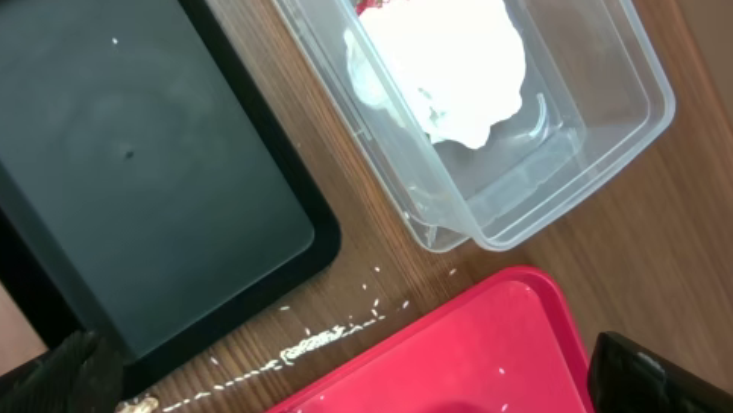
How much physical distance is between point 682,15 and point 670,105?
0.689 ft

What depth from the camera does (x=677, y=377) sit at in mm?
74

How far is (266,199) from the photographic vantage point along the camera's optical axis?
0.357m

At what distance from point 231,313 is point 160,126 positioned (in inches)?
5.47

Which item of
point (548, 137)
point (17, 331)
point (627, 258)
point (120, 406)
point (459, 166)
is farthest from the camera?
point (627, 258)

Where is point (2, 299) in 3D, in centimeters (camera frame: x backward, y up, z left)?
(-30.7, -5.9, 23.2)

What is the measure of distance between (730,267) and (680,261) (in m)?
0.068

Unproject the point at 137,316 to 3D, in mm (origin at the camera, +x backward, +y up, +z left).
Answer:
(-332, -74, 155)

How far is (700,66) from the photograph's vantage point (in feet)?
1.615

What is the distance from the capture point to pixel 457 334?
409 mm

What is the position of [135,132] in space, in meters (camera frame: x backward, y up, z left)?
(-0.327, 0.050, 0.157)

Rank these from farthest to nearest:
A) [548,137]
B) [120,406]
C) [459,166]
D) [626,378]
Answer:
[548,137], [459,166], [120,406], [626,378]

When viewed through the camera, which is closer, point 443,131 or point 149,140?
point 149,140

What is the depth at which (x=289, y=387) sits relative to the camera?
1.211ft

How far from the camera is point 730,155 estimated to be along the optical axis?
508mm

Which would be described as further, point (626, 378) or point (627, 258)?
point (627, 258)

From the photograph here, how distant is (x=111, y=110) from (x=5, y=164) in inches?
2.85

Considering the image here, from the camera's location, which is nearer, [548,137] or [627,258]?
[548,137]

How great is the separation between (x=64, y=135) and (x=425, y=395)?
0.326m

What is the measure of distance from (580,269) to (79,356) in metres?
0.442

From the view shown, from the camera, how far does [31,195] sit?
0.309 m

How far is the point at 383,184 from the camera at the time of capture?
0.386 meters

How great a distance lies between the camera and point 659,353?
1.591ft
